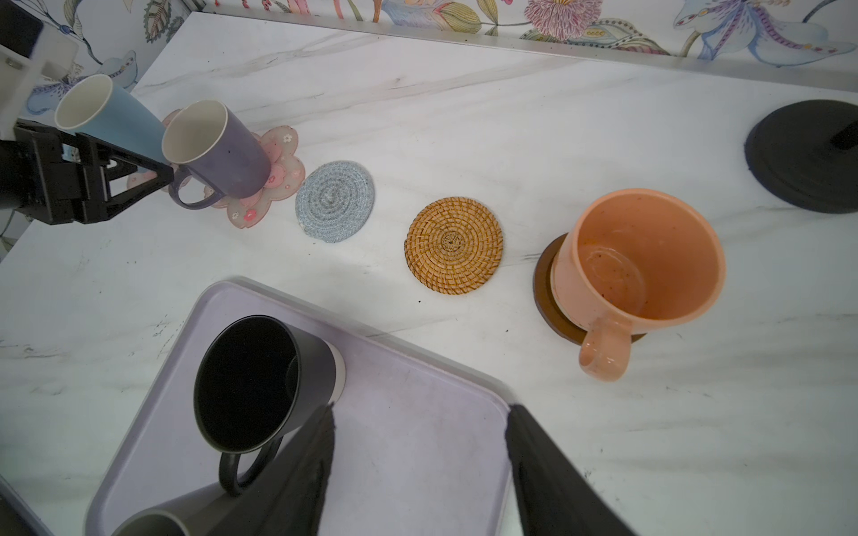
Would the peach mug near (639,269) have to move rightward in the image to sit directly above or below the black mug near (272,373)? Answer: No.
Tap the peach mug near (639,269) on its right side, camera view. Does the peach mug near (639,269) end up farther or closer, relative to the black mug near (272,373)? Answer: Closer.
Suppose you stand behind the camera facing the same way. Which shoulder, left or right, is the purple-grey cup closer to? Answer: Left.
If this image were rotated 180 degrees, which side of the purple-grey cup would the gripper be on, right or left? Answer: Left.
